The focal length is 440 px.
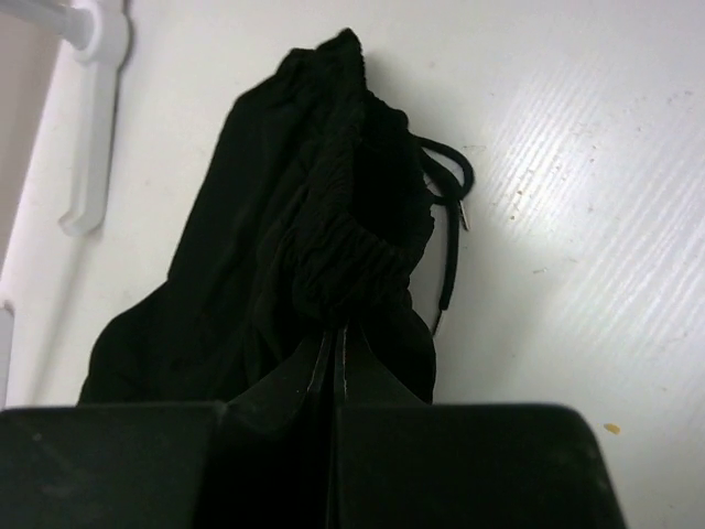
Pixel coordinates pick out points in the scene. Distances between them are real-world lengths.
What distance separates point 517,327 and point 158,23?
39.4 cm

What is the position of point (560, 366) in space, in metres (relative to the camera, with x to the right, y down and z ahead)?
(0.102, 0.049, 0.215)

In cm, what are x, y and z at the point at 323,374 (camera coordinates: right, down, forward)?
(-0.7, 2.3, 9.3)

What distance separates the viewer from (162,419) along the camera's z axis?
0.109 feet

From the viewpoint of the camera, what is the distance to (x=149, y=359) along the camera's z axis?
0.351 meters

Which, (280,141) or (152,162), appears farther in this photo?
(152,162)

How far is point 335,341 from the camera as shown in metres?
0.115

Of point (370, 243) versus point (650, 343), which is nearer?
point (370, 243)

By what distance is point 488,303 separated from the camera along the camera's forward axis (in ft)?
0.765

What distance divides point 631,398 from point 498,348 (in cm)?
6.3

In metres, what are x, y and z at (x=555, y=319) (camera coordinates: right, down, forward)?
(0.100, 0.026, 0.216)

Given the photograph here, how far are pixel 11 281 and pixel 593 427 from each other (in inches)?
24.44

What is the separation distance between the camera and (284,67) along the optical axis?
0.273 m

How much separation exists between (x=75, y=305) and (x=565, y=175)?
465 millimetres

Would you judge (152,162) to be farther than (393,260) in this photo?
Yes

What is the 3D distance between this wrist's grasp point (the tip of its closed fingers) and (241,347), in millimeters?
168

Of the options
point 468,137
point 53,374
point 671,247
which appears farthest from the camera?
point 53,374

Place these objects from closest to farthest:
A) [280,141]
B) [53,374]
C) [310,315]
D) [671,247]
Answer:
1. [310,315]
2. [671,247]
3. [280,141]
4. [53,374]

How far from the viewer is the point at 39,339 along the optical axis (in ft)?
1.590

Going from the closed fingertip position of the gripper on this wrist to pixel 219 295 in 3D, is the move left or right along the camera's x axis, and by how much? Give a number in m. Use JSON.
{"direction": "left", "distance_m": 0.093}

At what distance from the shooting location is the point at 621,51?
0.669 feet

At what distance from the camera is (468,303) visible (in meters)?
0.239

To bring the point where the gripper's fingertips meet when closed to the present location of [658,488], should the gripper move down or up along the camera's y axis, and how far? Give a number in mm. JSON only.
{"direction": "down", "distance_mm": 80}

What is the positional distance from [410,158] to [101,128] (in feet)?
1.108

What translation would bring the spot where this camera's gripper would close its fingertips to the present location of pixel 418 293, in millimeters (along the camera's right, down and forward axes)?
(42, -4, 104)

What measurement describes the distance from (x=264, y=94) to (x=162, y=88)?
150 mm

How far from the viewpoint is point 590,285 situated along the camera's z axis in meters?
0.209
